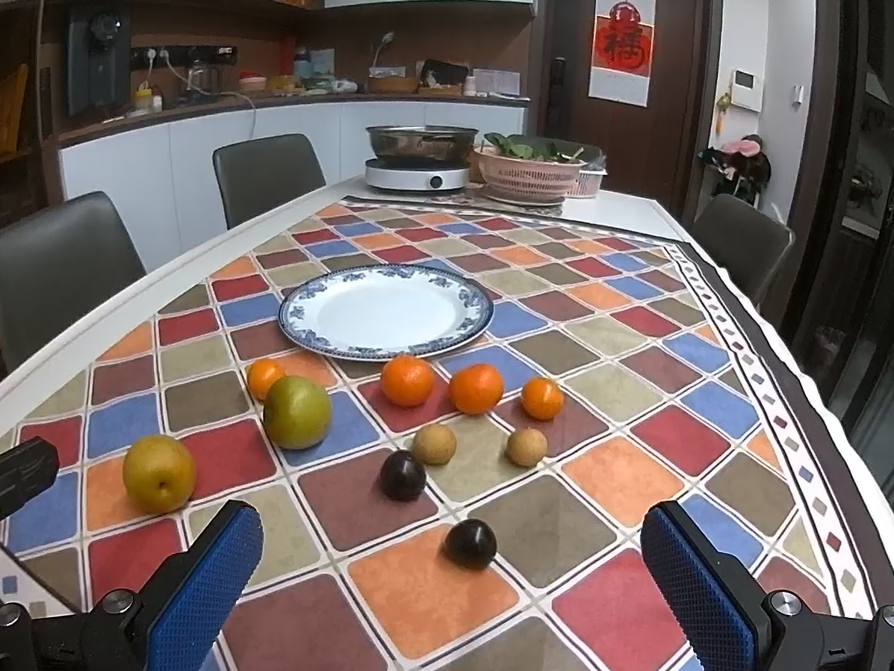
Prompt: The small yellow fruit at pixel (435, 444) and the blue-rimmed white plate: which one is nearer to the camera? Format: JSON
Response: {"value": "small yellow fruit"}

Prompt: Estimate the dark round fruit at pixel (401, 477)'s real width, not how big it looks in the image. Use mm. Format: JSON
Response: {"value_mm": 28}

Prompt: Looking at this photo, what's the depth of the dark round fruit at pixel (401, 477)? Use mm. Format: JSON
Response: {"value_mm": 261}

